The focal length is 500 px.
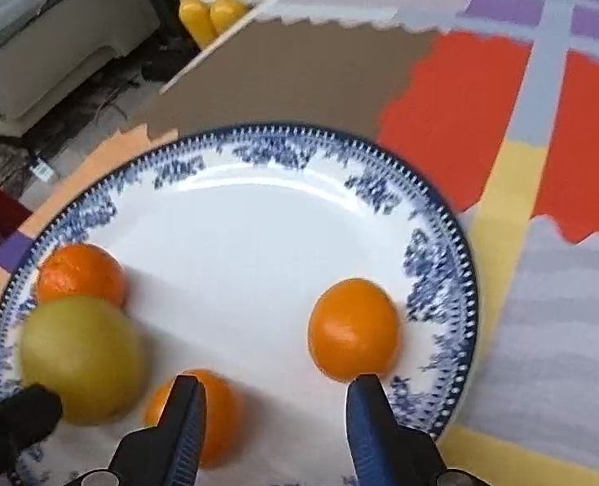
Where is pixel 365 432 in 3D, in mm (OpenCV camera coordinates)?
(13, 37, 92)

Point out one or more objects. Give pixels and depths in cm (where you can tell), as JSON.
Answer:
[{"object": "orange", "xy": [216, 415]}, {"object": "big yellow fruit", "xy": [81, 358], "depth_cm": 16.0}]

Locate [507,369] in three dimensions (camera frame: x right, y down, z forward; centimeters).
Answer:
(7.7, 4.6, 17.0)

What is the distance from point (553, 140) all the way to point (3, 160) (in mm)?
2128

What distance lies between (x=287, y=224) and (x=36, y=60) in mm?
1735

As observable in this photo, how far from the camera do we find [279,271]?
8.48 inches

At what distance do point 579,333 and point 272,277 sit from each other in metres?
0.129

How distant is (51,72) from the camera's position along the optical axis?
1.638 meters

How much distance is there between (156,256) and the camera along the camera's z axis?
0.772 feet

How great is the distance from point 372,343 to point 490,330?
0.054 metres

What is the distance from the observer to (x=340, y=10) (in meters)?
0.397

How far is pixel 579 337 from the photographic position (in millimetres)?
171

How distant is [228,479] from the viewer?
15.5cm

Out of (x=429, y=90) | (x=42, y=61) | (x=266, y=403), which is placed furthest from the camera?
(x=42, y=61)

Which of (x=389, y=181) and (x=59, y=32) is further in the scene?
(x=59, y=32)

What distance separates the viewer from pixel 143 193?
0.858 feet

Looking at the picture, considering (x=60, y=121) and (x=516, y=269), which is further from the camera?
(x=60, y=121)

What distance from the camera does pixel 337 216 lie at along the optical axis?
0.228 meters
